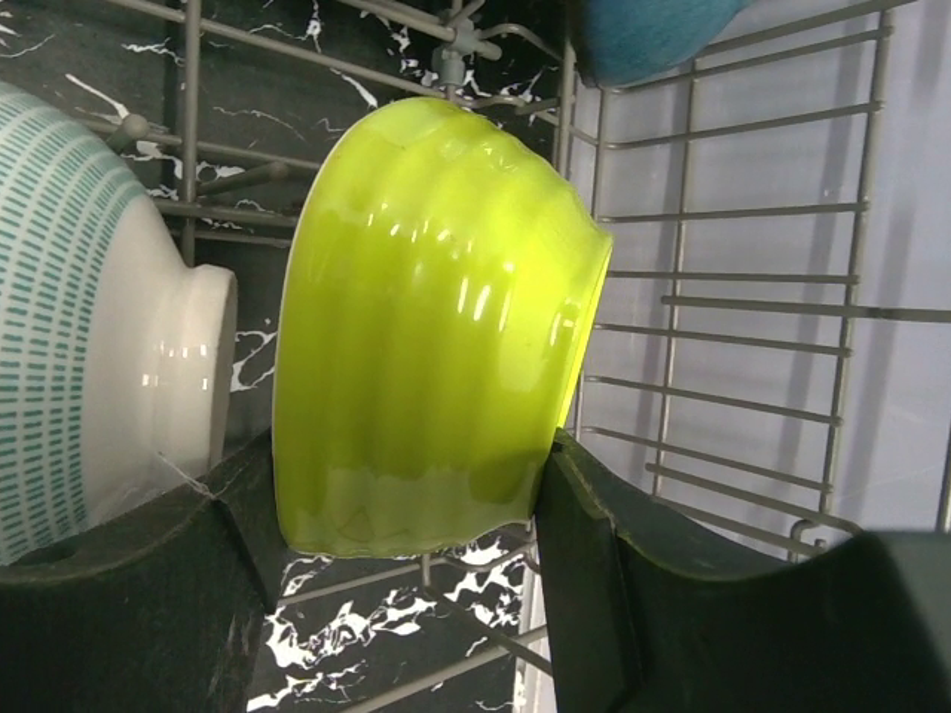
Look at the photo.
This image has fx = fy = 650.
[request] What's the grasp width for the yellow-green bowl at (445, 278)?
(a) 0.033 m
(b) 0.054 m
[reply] (b)
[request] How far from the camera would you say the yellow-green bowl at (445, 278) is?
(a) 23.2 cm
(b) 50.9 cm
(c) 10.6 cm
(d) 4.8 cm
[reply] (c)
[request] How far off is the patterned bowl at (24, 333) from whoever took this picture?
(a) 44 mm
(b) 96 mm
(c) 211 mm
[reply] (b)
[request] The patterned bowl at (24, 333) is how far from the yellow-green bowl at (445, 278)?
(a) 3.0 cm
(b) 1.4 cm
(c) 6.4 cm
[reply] (c)
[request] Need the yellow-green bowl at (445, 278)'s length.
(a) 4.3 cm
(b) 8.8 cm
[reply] (b)
